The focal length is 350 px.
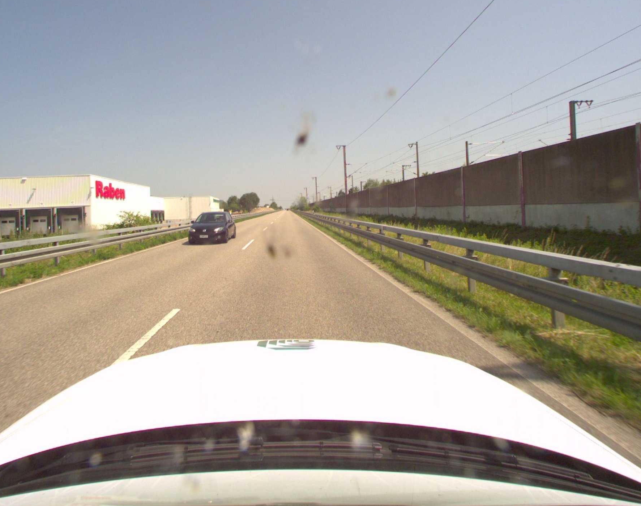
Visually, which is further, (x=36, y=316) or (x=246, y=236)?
(x=246, y=236)

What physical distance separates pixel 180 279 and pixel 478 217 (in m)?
16.6

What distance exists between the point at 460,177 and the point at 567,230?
8.14 metres

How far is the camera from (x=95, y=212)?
145 ft

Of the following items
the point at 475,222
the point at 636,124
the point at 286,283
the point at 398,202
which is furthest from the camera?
the point at 398,202

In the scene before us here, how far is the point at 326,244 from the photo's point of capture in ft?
49.6

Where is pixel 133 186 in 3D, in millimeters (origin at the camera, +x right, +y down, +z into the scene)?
(-33129, -11396, 57576)

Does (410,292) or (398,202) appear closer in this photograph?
(410,292)

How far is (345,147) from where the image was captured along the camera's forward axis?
5879cm

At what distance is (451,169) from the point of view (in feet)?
72.1

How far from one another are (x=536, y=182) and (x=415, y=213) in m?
13.5

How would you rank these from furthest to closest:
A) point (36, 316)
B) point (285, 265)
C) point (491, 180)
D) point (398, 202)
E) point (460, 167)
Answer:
point (398, 202), point (460, 167), point (491, 180), point (285, 265), point (36, 316)

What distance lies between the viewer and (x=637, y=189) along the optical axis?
11.1 metres

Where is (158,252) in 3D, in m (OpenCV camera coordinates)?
(-6.08, 0.01, 12.56)

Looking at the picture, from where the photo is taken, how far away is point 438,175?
78.0 feet

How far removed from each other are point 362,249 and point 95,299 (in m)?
8.10

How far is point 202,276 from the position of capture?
799 centimetres

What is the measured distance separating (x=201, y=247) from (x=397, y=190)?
2270 centimetres

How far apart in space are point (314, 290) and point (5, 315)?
490 centimetres

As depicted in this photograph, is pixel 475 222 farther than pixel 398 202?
No

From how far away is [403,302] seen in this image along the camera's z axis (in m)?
5.93

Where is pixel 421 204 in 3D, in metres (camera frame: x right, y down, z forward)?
(7.44, -3.70, 27.26)

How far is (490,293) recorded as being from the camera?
657 centimetres
